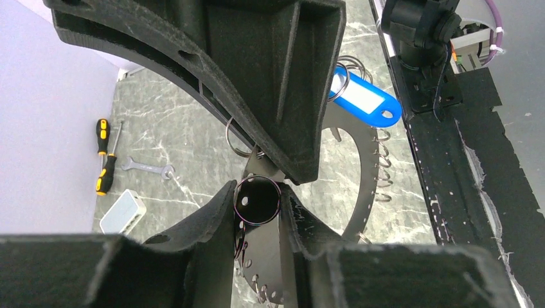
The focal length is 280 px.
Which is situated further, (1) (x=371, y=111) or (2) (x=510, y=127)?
(2) (x=510, y=127)

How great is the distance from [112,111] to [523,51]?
2.905 ft

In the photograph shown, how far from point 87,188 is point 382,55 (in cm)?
71.7

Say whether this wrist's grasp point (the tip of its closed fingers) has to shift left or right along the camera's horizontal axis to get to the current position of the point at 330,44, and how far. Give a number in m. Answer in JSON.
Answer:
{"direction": "right", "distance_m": 0.031}

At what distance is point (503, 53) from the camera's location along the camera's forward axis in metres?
0.41

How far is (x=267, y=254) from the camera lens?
0.14m

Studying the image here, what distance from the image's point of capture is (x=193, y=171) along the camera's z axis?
0.58m

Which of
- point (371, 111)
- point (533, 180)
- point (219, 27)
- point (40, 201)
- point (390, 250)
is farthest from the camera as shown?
point (40, 201)

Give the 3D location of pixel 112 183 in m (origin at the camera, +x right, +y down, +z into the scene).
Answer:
(-0.387, 0.067, 0.670)

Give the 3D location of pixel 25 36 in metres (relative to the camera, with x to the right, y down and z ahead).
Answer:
(-0.547, -0.266, 0.610)

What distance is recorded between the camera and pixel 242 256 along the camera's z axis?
0.14 m

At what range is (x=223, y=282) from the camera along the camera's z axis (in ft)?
0.32

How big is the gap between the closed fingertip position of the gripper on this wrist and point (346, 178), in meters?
0.32

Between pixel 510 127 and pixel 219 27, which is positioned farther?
pixel 510 127

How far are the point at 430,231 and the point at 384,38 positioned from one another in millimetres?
340

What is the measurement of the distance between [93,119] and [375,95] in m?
0.79

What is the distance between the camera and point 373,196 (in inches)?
8.57

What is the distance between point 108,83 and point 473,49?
2.819 feet

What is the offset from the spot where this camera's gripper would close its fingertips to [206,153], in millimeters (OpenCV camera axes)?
(-131, -23, 433)

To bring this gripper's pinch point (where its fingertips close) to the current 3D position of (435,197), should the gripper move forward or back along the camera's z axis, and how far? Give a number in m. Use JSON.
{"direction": "forward", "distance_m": 0.238}

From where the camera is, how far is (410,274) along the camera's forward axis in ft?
0.10

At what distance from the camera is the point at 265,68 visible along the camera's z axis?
111mm

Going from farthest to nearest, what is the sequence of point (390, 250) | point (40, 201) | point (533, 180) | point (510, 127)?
point (40, 201) > point (510, 127) > point (533, 180) > point (390, 250)

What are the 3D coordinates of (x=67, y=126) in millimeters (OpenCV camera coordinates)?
(-489, -69, 655)

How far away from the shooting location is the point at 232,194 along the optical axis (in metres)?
0.12

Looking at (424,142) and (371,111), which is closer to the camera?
(371,111)

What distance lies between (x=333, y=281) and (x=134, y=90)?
841 millimetres
